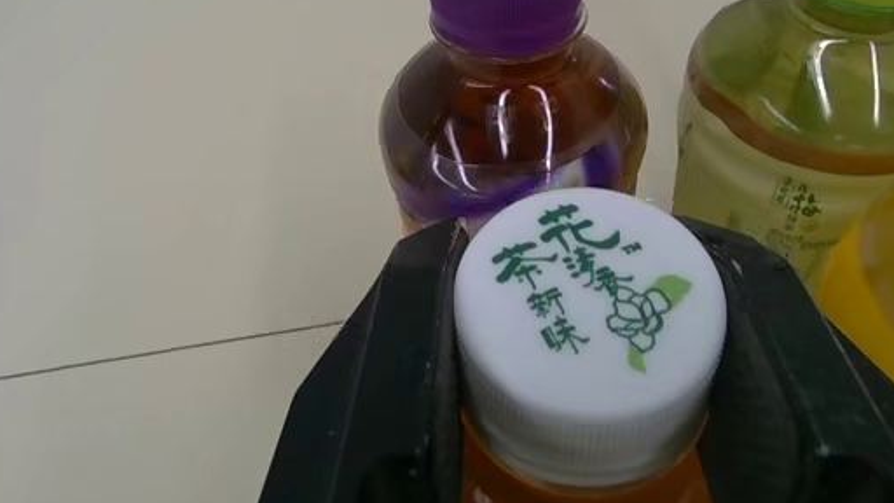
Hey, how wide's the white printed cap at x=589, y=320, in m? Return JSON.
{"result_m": 0.028}
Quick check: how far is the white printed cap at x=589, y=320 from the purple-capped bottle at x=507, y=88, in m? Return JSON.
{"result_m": 0.072}
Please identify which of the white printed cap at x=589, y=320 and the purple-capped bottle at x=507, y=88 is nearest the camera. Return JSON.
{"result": "white printed cap"}
